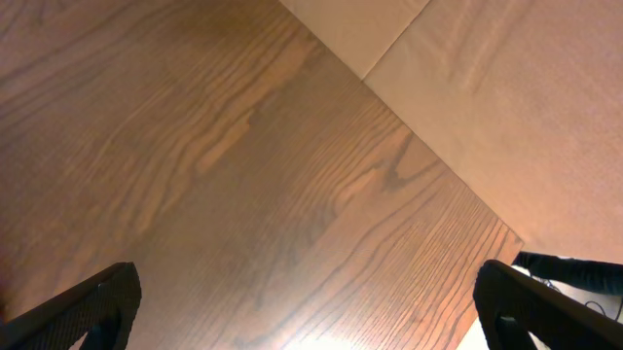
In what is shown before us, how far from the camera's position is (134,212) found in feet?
1.347

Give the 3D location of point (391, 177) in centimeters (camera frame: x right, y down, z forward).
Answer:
(12.9, 0.6, 49.0)

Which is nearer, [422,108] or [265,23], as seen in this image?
[422,108]

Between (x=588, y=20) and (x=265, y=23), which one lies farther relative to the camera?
(x=265, y=23)

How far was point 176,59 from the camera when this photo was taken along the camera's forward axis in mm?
449

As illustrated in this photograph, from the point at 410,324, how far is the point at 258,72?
436mm

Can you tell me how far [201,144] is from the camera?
0.440 metres

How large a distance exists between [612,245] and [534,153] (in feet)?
0.530

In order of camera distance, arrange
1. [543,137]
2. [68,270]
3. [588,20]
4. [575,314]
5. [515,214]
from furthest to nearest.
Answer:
[515,214] → [68,270] → [543,137] → [588,20] → [575,314]

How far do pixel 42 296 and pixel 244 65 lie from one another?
394 mm

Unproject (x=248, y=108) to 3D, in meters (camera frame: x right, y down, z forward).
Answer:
(-0.087, -0.095, 0.460)

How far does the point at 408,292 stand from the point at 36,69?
59.9cm

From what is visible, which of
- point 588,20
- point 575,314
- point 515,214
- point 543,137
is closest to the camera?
point 575,314

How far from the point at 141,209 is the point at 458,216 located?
468 millimetres

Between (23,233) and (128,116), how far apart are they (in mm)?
189

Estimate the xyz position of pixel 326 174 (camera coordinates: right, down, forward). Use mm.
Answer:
(27, 2, 469)

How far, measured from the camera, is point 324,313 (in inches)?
17.37

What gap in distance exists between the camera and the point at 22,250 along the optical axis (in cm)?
38.0

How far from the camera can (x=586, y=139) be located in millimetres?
306

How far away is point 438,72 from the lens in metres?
0.378

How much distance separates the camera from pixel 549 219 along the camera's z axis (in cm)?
43.1

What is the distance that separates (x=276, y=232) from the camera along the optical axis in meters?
0.443

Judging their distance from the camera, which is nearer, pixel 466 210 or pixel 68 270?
pixel 68 270
